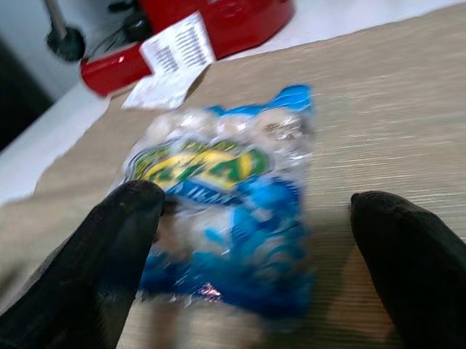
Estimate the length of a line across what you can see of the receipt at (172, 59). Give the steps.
True size ≈ 10.8 cm
Endpoints: (136, 107), (202, 20)
Size in pixels = sqrt((202 - 136)^2 + (107 - 20)^2) = 109 px
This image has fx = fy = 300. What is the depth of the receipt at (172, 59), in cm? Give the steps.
Depth = focal length * true size / size in pixels = 300 * 10.8 / 109 = 29.7 cm
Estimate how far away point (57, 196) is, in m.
0.20
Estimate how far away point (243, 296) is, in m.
0.09
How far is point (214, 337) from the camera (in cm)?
9.3
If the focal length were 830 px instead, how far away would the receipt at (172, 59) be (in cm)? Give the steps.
Depth = focal length * true size / size in pixels = 830 * 10.8 / 109 = 82.2 cm
